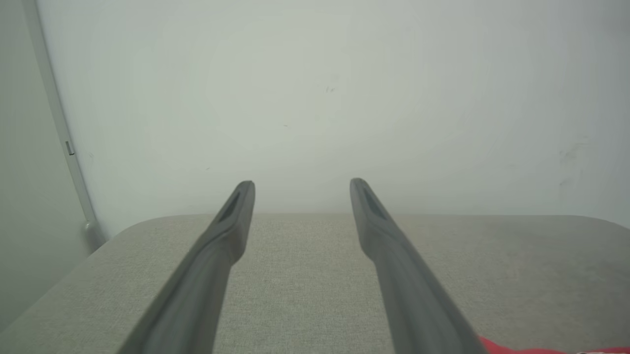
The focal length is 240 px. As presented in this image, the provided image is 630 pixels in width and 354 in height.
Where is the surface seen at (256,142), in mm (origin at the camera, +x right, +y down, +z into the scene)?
(-154, -67, 645)

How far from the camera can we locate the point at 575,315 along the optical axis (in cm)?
26.9

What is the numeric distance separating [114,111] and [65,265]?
0.423 meters

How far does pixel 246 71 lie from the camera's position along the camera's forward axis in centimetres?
59.0

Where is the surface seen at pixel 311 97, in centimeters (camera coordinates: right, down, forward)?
(-0.8, -17.8, 61.5)

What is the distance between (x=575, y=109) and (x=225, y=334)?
3.213 ft

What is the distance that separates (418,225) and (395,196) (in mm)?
236

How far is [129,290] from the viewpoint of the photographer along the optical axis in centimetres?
30.3

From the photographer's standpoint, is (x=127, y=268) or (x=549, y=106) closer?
(x=127, y=268)

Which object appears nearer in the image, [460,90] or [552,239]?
[552,239]

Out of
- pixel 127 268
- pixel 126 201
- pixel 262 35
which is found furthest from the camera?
pixel 126 201

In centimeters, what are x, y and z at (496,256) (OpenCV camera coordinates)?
(28.8, 14.2, 37.5)

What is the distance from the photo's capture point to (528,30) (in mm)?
583

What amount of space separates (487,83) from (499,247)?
17.19 inches

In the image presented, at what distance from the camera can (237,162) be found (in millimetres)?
660

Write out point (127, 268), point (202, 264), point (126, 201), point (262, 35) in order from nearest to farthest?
point (202, 264)
point (127, 268)
point (262, 35)
point (126, 201)

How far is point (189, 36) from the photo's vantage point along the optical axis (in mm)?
560

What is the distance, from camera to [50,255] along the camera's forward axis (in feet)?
1.839

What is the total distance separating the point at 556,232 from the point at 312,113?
57.5 cm

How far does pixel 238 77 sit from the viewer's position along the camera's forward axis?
59.4cm

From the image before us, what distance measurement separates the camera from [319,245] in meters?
0.399

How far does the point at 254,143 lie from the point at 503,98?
26.53 inches

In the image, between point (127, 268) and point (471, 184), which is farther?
point (471, 184)
